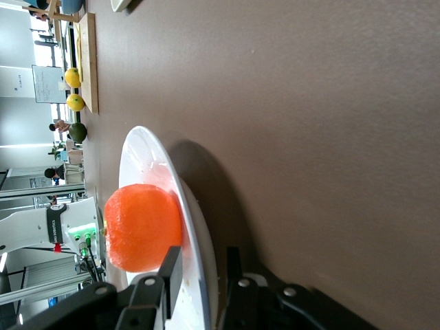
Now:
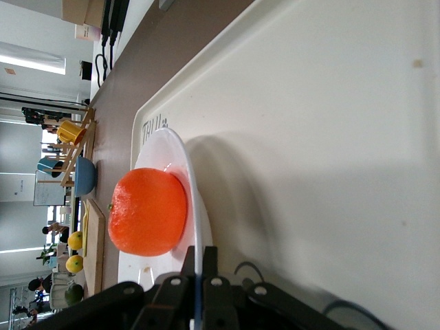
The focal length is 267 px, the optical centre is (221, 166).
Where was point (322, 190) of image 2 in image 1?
out of view
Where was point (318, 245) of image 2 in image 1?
out of view
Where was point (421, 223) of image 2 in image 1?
out of view
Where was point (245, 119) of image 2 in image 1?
out of view
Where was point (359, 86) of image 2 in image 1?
out of view
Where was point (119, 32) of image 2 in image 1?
out of view
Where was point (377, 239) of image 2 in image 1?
out of view
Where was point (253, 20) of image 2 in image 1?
out of view
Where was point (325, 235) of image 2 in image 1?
out of view
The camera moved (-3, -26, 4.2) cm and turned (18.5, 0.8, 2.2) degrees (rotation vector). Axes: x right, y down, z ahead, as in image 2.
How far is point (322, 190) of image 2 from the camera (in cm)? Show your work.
In image 1: out of view, so can't triangulate
Depth by eye ≈ 11.9 cm
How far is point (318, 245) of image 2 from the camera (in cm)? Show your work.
In image 1: out of view, so can't triangulate
Depth by eye ≈ 11.9 cm
